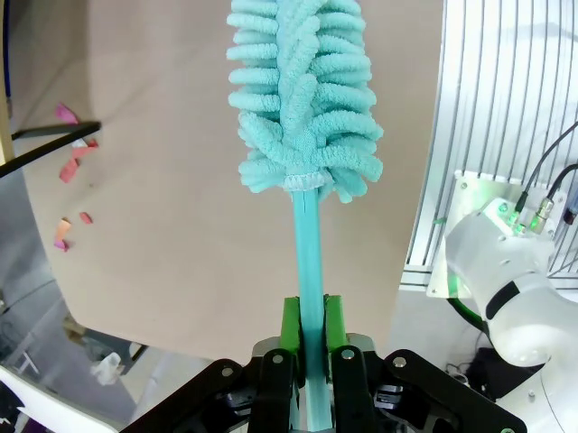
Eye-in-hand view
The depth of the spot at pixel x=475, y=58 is 38.7 cm.
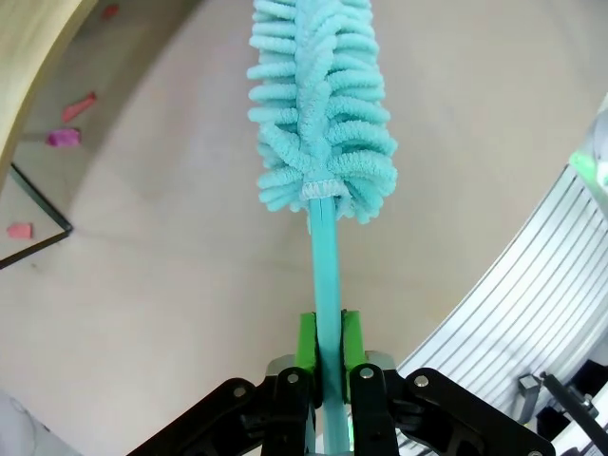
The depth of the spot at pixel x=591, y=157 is 44.9 cm.
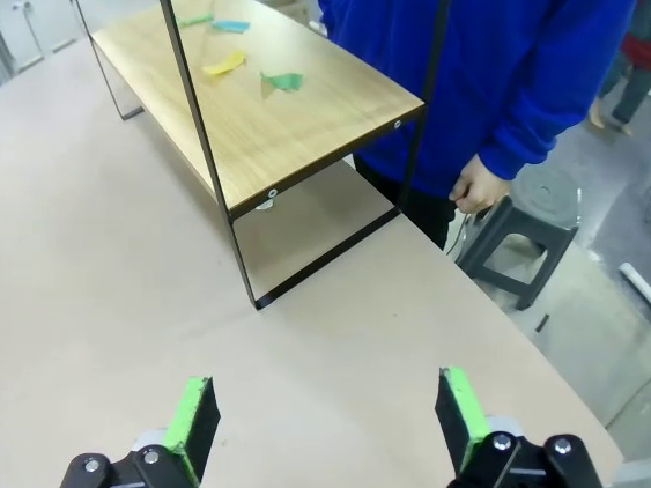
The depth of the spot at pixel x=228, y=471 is 33.0 cm.
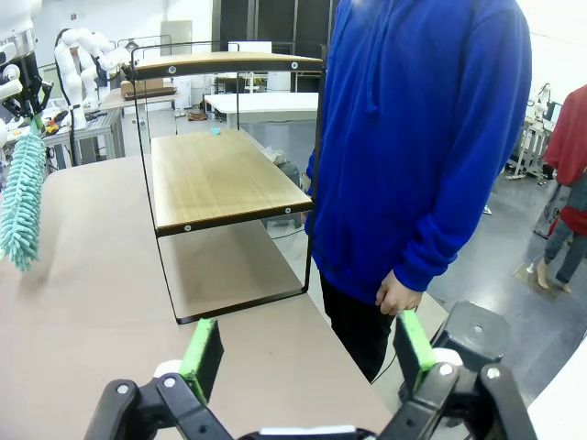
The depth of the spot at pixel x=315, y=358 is 41.2 cm.
